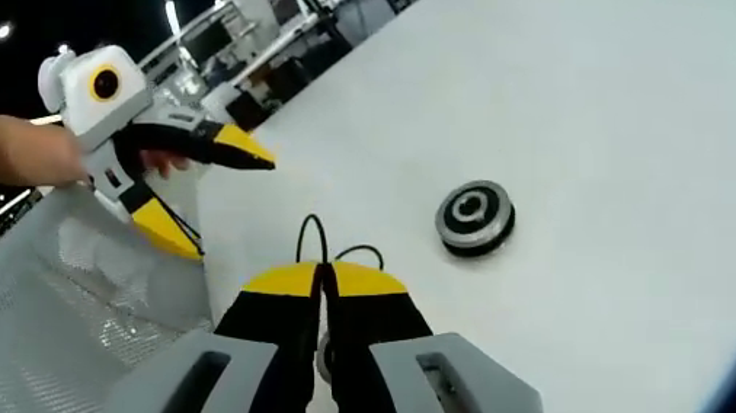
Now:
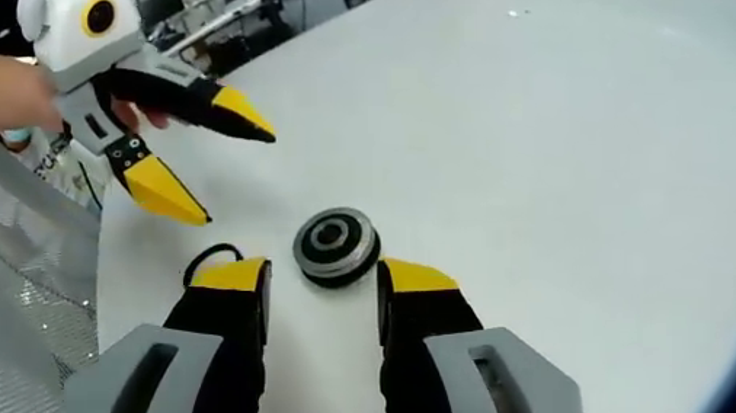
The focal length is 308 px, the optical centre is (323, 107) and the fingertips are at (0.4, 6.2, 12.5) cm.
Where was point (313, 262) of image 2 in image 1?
[454, 238]
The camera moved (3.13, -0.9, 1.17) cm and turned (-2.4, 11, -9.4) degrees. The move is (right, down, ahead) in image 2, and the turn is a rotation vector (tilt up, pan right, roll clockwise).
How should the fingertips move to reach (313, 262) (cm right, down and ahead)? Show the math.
Match in image 1: (454, 238)
Lens distortion: too large to triangulate
Depth by eye ≈ 13.2 cm
Right of the camera ≈ -0.5 cm
Down from the camera ≈ 7.3 cm
From the fingertips = (right, down, depth) - fingertips = (-0.5, 7.3, 13.2) - (0.4, 6.2, 12.5) = (-0.9, 1.1, 0.7) cm
Is that point where the fingertips would close? maybe
